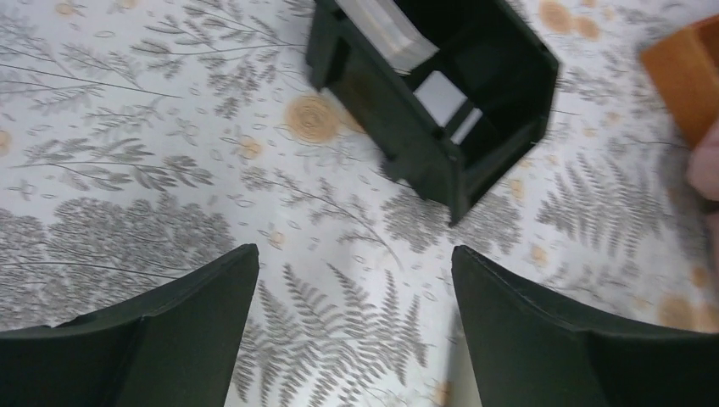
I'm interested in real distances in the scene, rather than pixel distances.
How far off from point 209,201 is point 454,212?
0.529 feet

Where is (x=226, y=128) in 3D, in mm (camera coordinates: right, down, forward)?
(-94, -55, 254)

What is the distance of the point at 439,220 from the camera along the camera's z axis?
28.2cm

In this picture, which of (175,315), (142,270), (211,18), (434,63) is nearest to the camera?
(175,315)

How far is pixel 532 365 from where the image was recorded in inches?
3.27

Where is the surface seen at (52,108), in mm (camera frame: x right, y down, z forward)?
(-196, -63, 228)

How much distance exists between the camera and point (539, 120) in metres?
0.270

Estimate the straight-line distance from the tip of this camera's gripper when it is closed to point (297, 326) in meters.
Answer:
0.112

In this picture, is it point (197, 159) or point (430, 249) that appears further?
point (430, 249)

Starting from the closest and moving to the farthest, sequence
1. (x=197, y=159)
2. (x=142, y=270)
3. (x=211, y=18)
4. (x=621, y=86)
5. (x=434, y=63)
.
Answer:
(x=142, y=270) < (x=197, y=159) < (x=211, y=18) < (x=434, y=63) < (x=621, y=86)

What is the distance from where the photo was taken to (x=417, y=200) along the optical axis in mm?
281

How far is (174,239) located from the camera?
0.752 ft

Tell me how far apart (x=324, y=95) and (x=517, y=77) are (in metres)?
0.145

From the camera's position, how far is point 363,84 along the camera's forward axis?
0.231 metres

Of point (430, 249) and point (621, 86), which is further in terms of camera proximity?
point (621, 86)

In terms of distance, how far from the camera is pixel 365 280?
256 millimetres

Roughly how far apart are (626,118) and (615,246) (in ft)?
0.452

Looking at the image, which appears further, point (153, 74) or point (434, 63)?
point (434, 63)

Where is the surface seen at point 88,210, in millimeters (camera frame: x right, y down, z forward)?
(-167, 2, 220)

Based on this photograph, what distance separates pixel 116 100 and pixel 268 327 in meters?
0.180

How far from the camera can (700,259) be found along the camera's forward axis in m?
0.347

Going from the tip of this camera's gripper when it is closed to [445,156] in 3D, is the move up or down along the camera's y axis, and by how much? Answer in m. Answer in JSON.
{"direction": "up", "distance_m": 0.048}

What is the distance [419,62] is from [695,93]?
0.948 ft

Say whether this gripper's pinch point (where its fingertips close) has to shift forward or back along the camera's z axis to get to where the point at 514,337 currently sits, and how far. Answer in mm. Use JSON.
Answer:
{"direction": "back", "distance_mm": 57}

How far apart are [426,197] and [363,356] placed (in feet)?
0.398

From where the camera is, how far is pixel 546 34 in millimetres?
361

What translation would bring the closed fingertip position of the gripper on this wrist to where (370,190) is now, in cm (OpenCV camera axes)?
(0.9, -3.1, 12.3)
